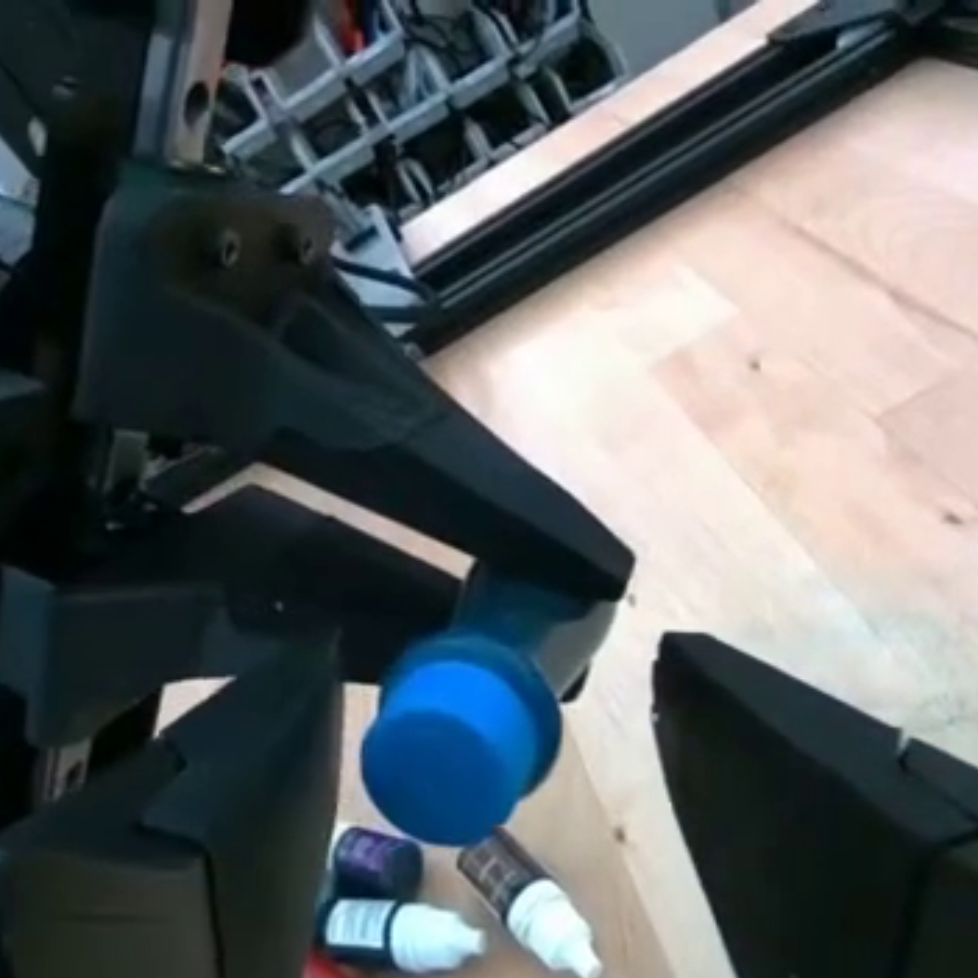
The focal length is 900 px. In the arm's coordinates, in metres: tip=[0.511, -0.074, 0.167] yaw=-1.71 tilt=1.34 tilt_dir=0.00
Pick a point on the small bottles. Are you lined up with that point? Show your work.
Small bottles: at (422, 943)
Spot straight below the gripper: (500, 668)
Offset right in the picture ≈ -0.088 m
Offset up in the picture ≈ 0.052 m, ignoring height (the point only appears below the landing spot because of the viewpoint)
Picture right, in the arm's axes = (cos(yaw), sin(yaw)) = (cos(-1.71), sin(-1.71)) = (-0.139, -0.990)
Picture up, in the arm's axes = (-sin(yaw), cos(yaw)) = (0.990, -0.139)
Move = offset right · picture right + offset up · picture up = -0.088 · (-0.139, -0.990) + 0.052 · (0.990, -0.139) = (0.064, 0.080) m
New position = tip + move = (0.511, -0.074) + (0.064, 0.080) = (0.575, 0.006) m
Distance to move = √(0.064² + 0.080²) = 0.102 m
Lined up (within 0.02 m)? 0.102 ≥ 0.02, so no
